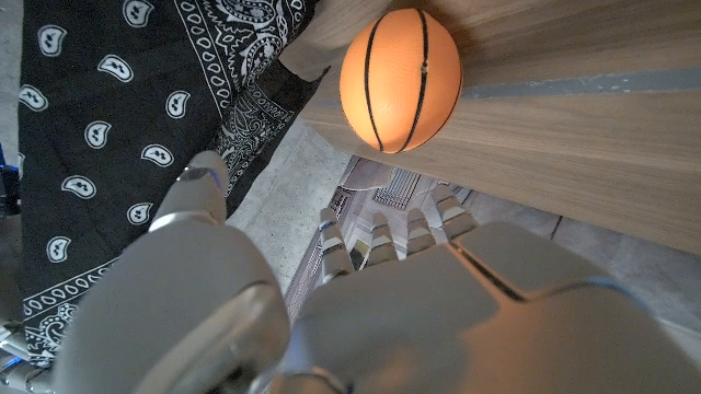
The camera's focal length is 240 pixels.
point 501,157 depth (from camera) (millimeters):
349
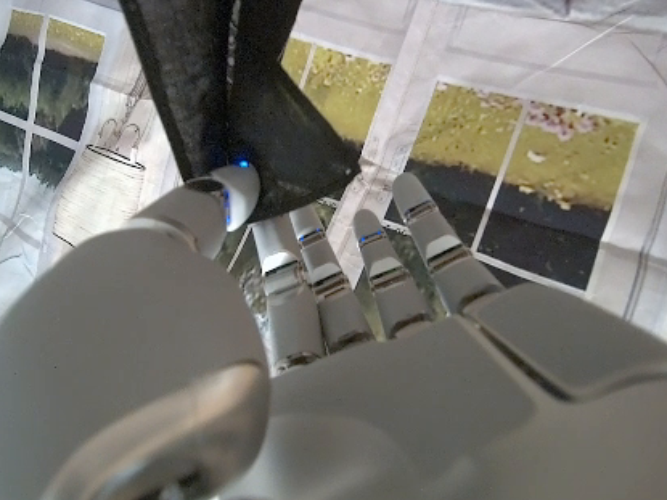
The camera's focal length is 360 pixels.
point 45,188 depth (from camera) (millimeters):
433
